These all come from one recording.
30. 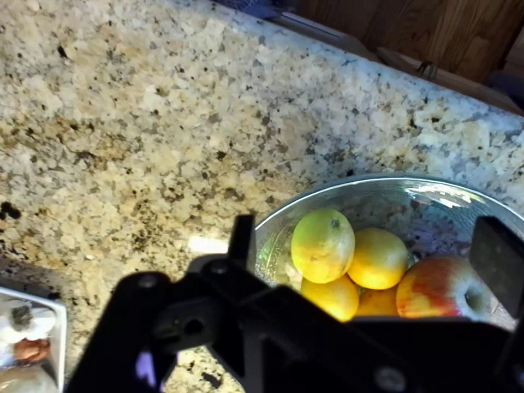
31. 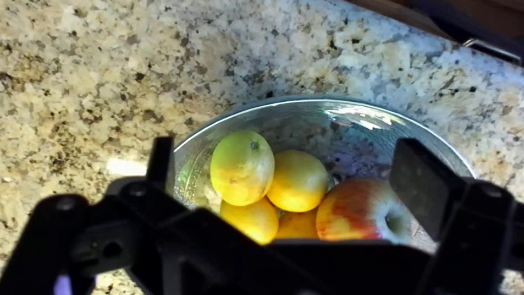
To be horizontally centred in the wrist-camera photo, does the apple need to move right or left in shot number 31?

left

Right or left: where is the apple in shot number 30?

right

